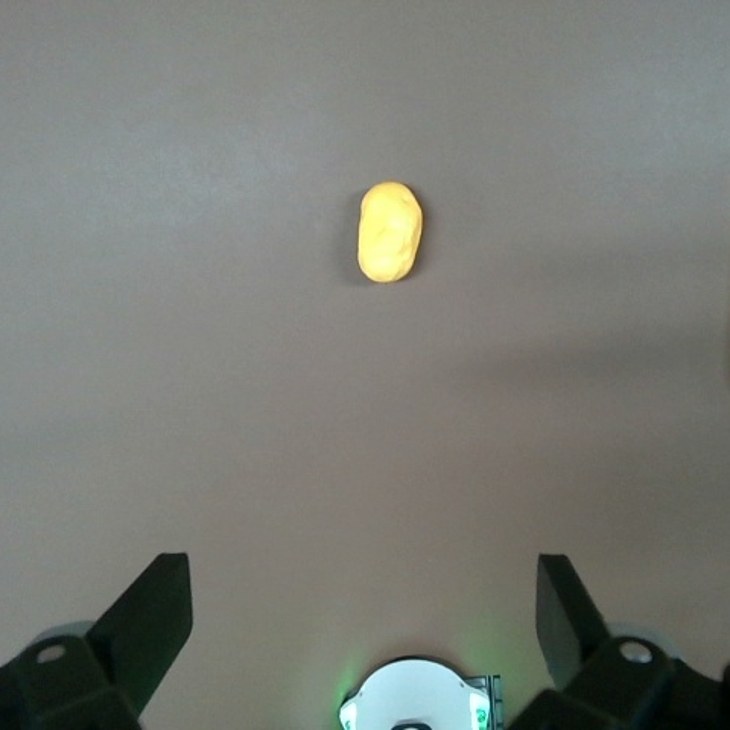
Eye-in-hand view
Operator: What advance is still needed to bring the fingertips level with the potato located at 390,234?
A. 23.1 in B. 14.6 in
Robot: B
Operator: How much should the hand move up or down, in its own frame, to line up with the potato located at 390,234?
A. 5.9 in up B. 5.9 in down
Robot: A
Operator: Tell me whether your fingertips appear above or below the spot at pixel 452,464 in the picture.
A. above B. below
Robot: B
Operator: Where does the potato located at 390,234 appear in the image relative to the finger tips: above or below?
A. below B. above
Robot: B
